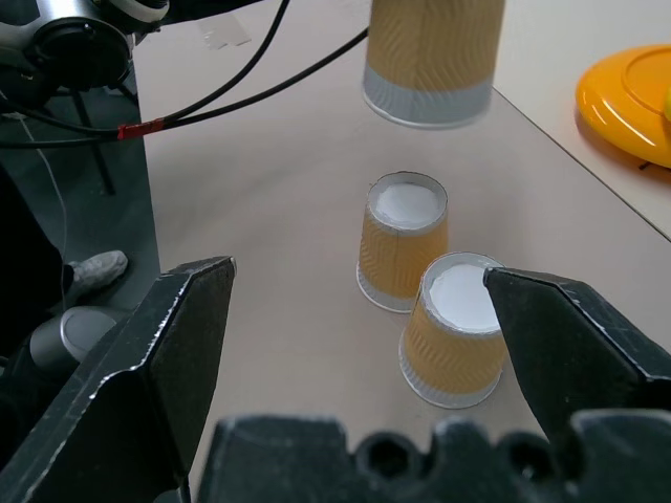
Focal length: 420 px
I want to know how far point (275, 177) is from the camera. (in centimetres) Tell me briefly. Looks like 41.8cm.
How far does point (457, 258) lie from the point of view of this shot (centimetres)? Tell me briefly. The depth is 23.7cm.
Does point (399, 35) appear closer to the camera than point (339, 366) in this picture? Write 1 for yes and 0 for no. 1
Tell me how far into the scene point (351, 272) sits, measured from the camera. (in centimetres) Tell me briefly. That's 33.8cm.
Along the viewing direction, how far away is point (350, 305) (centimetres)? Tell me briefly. Looks like 31.8cm.
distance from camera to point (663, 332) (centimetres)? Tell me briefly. Point (663, 332) sits about 28.2cm away.
